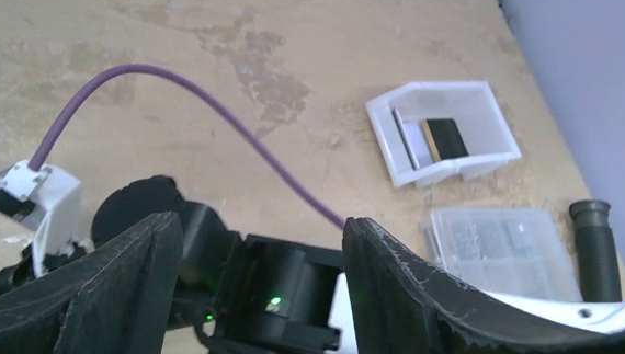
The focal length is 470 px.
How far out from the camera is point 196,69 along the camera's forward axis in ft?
1.86

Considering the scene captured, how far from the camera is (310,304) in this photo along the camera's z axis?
29.6 cm

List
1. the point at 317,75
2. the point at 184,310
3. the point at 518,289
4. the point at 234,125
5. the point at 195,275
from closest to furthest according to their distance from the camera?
the point at 195,275 < the point at 184,310 < the point at 234,125 < the point at 518,289 < the point at 317,75

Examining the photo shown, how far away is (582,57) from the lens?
0.85 metres

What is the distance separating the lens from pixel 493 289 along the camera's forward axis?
0.58 m

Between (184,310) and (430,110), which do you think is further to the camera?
(430,110)

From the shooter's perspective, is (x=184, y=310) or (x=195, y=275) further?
(x=184, y=310)

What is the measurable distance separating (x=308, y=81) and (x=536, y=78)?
0.54 m

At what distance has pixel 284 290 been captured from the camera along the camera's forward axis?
29.8 cm

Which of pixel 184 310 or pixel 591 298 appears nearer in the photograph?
pixel 184 310

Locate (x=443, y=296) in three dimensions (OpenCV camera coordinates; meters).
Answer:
(0.023, 0.021, 0.085)

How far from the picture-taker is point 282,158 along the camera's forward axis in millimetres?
572

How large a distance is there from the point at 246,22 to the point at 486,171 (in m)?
0.38

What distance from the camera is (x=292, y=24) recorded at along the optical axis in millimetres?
669

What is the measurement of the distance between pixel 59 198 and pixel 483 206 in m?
0.57

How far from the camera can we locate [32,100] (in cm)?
46.4

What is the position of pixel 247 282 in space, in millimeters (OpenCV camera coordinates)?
(-43, 69, 312)

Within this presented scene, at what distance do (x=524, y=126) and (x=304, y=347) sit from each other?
0.67 meters

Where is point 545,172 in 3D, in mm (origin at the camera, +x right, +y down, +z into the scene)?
(377, -8, 785)

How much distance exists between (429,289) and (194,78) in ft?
1.70

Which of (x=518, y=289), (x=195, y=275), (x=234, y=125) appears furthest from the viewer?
(x=518, y=289)

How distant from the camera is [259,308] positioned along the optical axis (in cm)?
29.7

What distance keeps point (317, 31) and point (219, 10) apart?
0.15 m
